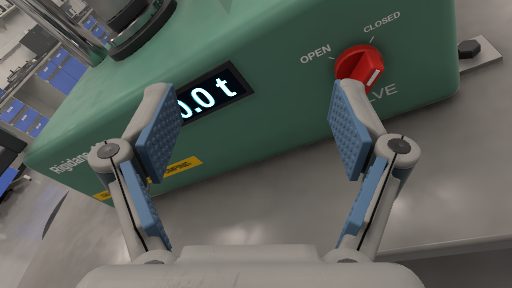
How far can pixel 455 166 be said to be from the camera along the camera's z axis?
0.581 ft

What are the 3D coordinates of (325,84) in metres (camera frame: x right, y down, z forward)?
(0.050, -0.043, 0.194)

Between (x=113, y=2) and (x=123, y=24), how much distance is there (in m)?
0.021

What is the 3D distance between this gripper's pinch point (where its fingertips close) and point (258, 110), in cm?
8.1

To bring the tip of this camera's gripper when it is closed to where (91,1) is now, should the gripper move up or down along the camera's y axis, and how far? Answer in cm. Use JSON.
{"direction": "up", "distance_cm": 12.5}

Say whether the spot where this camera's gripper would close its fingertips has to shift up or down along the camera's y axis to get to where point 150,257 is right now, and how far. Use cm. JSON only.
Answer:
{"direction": "down", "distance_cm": 4.6}

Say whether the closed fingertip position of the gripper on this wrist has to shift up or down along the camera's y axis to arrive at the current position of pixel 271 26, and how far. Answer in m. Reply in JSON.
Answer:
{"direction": "up", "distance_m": 0.053}

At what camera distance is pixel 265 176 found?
0.863 feet

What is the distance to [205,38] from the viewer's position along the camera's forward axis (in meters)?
0.187

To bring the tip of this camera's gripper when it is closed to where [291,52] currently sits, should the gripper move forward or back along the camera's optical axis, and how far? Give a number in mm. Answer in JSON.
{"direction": "forward", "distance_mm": 40}

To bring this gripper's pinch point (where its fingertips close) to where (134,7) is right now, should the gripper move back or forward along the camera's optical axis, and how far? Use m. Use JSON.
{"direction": "forward", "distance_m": 0.145}

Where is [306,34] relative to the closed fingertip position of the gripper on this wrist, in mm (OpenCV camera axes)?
(32, -50, 30)

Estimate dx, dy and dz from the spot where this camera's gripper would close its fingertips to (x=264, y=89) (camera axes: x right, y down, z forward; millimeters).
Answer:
(7, -23, 64)

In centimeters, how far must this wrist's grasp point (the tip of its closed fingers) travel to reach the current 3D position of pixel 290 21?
6.4

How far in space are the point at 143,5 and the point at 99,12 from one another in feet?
0.146

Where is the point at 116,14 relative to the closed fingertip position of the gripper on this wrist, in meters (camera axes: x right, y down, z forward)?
(-0.143, -0.116, 0.144)

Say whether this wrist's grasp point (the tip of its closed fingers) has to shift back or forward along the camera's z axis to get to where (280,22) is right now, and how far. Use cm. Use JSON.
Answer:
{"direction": "forward", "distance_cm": 2.6}

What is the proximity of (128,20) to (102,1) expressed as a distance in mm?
27

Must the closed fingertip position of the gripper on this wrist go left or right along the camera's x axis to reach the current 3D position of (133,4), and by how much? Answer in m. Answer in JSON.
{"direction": "left", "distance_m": 0.126}

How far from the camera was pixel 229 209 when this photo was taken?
0.264 metres
